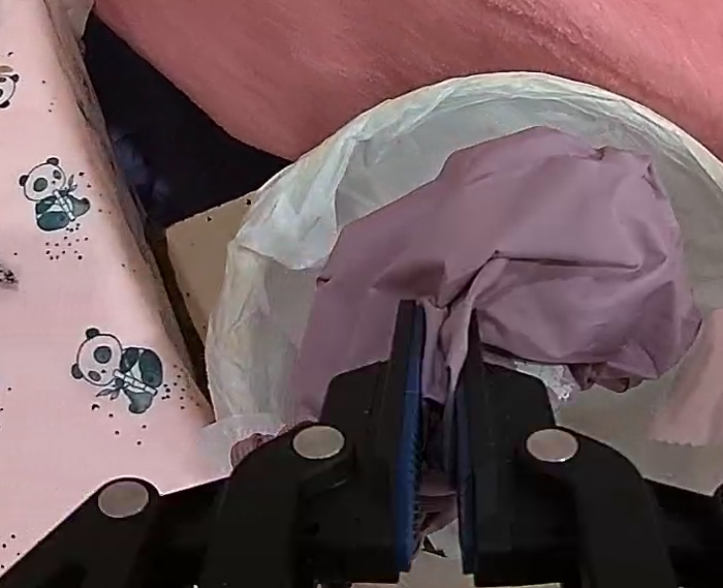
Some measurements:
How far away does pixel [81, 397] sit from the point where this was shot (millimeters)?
Maybe 213 mm.

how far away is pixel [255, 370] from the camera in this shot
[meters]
0.209 m, roughly.

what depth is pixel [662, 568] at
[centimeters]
Approximately 5.8 cm.

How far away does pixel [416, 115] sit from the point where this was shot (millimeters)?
255 mm, roughly.

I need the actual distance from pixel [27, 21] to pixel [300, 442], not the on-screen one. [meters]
Roughly 0.298 m in a straight line.

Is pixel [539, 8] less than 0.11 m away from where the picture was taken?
no

